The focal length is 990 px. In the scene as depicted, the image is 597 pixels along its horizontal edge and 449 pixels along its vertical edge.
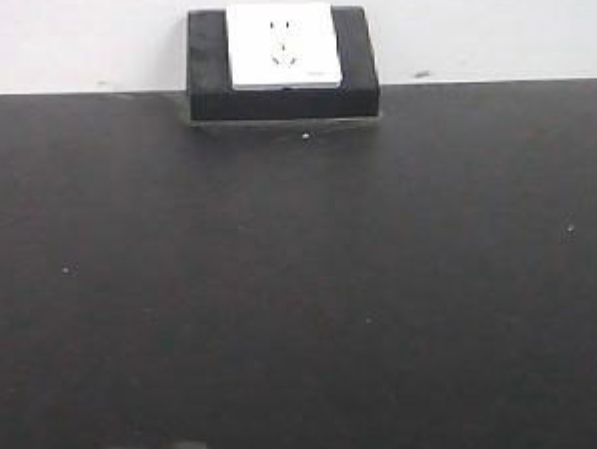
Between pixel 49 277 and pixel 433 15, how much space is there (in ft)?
1.517

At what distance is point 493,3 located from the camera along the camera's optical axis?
33.91 inches

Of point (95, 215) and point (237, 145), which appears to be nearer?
point (95, 215)

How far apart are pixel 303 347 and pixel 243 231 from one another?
0.438ft

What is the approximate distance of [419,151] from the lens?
2.366 feet

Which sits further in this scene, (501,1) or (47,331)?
(501,1)

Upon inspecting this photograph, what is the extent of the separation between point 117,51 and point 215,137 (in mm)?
150

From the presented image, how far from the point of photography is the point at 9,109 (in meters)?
0.779

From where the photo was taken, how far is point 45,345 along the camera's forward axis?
17.94 inches

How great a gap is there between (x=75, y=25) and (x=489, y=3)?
13.48 inches

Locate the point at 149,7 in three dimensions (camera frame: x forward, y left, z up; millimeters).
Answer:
(814, 122, 179)

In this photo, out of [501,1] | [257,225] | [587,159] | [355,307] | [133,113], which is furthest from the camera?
[501,1]

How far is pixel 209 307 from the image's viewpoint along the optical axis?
49.8 cm

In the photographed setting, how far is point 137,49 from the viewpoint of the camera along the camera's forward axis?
828mm

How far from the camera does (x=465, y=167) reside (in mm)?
699

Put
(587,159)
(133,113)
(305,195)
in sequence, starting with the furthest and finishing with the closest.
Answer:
1. (133,113)
2. (587,159)
3. (305,195)

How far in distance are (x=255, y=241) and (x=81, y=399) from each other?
0.183 meters

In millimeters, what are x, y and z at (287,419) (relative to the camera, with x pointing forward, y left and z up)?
(412, 4, -81)

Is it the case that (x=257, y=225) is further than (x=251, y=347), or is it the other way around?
(x=257, y=225)

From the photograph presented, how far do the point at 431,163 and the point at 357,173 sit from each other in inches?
2.18

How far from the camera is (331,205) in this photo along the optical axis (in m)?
0.626

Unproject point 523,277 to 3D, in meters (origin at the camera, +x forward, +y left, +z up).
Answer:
(0.547, -0.117, -0.028)

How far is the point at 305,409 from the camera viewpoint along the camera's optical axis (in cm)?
42.1
